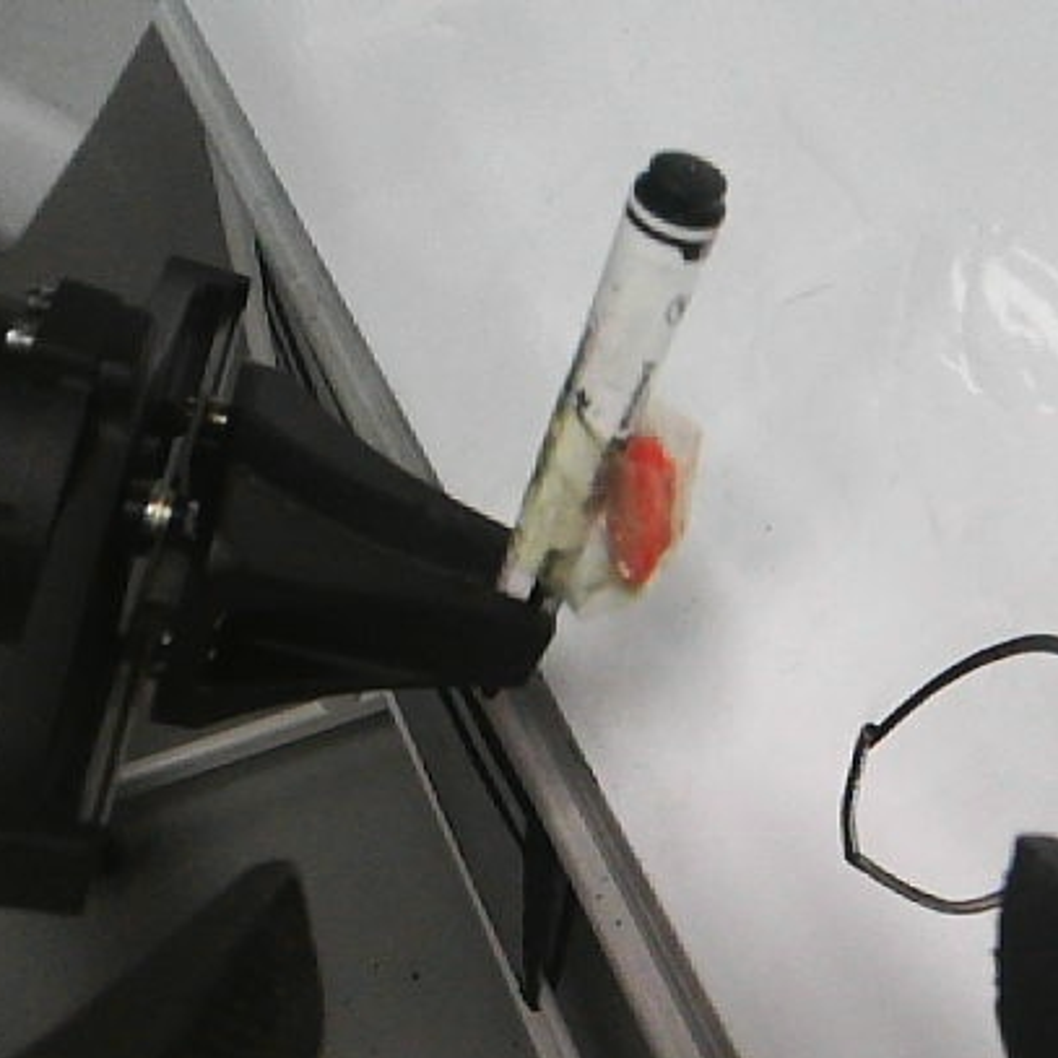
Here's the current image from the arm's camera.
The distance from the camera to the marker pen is 19 centimetres.
